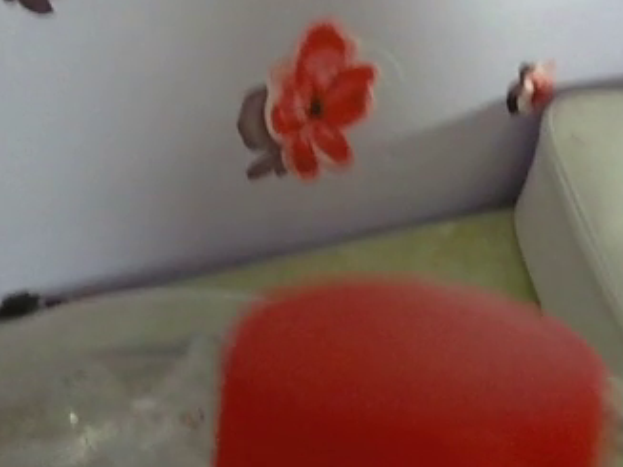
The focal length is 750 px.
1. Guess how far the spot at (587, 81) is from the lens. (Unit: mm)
519 mm
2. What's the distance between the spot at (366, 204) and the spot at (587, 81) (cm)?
17.9 cm
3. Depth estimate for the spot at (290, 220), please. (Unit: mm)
530 mm
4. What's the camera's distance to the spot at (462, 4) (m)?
0.440 m
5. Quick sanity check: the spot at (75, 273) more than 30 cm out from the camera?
Yes
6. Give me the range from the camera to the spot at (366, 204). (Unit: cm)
54.2 cm
